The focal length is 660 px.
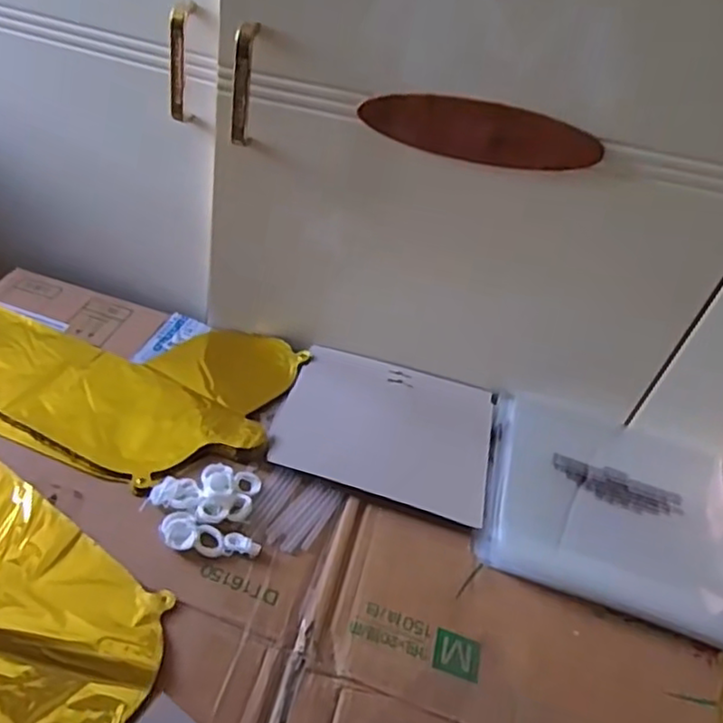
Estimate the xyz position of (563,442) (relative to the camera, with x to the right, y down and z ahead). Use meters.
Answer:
(0.193, 0.081, 0.689)

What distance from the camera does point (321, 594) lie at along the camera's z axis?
52.1cm

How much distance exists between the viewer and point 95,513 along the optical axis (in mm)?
524

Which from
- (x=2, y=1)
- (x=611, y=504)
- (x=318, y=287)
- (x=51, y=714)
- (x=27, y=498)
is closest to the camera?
(x=51, y=714)

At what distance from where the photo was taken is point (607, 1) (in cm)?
70.5

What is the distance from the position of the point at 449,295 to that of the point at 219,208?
263 mm

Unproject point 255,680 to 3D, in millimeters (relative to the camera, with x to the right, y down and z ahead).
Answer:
(-77, 228, 458)

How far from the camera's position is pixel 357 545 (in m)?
0.564

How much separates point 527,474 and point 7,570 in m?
0.461

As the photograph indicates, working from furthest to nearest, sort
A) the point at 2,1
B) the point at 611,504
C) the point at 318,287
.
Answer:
the point at 2,1 → the point at 318,287 → the point at 611,504

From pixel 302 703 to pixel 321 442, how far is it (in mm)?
240

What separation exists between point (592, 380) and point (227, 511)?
402 mm

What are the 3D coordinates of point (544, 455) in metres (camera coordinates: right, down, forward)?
(0.171, 0.092, 0.672)

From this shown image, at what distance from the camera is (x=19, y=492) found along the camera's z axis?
0.517 meters

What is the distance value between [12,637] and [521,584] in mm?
401

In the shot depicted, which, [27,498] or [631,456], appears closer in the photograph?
[27,498]

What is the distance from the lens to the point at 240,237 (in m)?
0.680

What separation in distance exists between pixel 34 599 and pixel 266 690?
0.182 meters

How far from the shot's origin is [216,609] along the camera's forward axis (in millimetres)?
488

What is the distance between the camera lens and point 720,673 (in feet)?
1.806

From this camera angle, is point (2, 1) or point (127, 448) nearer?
point (127, 448)

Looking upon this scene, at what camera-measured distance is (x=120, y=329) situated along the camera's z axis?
715 millimetres
